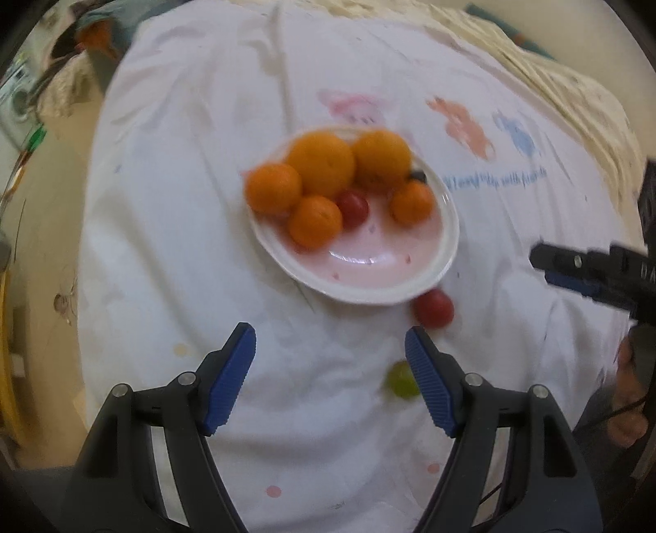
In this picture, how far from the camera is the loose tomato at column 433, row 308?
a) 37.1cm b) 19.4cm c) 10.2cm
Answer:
b
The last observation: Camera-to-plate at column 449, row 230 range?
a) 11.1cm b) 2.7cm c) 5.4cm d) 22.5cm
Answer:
d
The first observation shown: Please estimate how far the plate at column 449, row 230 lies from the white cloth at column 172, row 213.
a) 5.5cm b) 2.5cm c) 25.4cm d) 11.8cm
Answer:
c
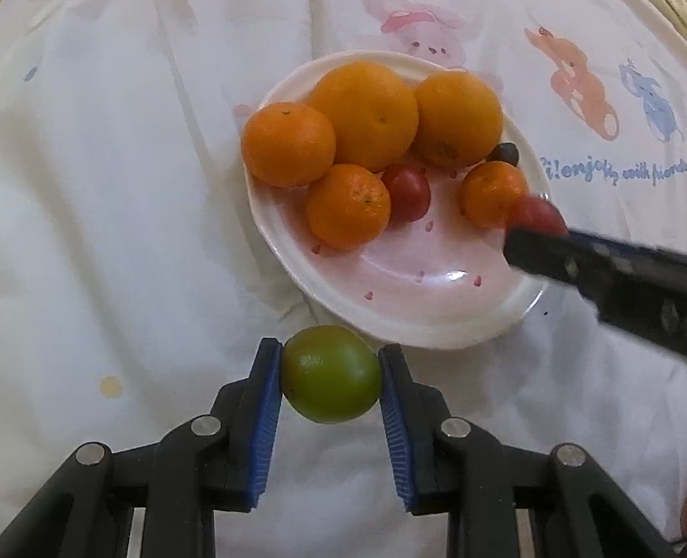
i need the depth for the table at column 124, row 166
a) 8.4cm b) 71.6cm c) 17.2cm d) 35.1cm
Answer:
c
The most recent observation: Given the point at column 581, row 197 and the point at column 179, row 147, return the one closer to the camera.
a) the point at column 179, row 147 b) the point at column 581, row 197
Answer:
a
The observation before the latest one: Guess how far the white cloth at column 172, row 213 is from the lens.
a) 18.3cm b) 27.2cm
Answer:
a
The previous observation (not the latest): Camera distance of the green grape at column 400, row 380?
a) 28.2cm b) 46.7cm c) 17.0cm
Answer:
c
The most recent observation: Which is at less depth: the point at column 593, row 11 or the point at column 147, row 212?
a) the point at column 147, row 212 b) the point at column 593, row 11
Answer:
a
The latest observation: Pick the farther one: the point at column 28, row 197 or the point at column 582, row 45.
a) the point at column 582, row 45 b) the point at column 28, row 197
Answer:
a
